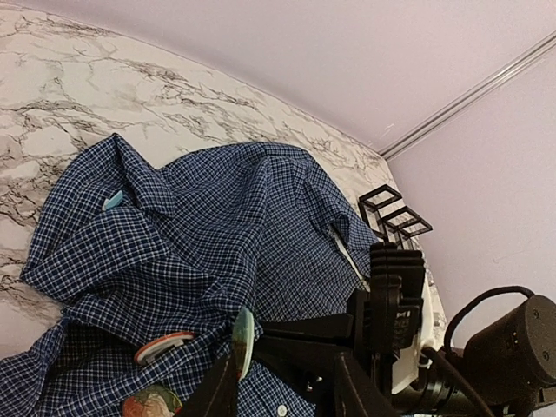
If the garment located at (x=217, y=232) were pushed to the orange-rimmed badge located at (x=159, y=347), would it move closer to the viewer or farther from the viewer?
closer
Which way, up or down in the image, would the garment located at (x=217, y=232) have to slide to end up at the orange-rimmed badge located at (x=159, y=347)?
down
In the image, does the gripper appear to the left of the garment located at (x=217, y=232)?
Nope.
